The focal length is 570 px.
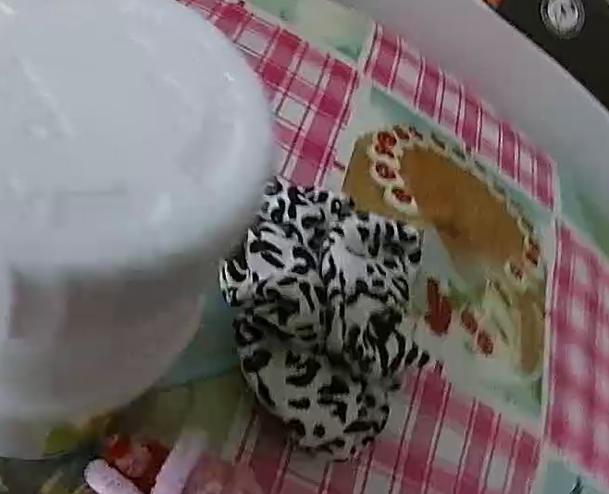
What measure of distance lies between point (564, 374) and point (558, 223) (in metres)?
0.085

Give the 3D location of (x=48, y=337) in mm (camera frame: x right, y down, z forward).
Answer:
(-28, 9, 57)

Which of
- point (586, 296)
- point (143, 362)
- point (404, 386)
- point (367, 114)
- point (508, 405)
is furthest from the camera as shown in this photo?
point (586, 296)

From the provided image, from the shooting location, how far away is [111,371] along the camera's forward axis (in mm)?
76

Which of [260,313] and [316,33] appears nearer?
[260,313]

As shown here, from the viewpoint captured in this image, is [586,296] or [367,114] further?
[586,296]

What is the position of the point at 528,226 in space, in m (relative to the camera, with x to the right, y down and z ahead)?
(0.110, -0.015, 0.266)

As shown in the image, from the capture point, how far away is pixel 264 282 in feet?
0.487

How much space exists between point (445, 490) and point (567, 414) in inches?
3.36

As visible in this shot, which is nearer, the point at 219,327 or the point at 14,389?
the point at 14,389

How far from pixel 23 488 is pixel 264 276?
84 mm

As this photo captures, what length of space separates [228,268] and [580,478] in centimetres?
17.8

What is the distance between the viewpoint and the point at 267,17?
0.803 ft

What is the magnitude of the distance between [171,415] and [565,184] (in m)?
0.263

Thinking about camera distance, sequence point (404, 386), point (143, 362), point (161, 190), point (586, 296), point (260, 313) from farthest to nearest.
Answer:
point (586, 296), point (404, 386), point (260, 313), point (143, 362), point (161, 190)

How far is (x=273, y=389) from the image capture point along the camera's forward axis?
0.142m

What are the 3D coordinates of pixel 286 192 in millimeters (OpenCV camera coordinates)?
(-5, -16, 165)

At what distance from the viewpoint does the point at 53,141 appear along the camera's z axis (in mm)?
54

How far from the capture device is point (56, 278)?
48mm

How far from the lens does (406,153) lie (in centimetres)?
24.2

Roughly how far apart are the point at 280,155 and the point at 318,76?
0.051m

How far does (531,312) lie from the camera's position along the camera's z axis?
0.241m

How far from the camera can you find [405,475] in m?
0.172
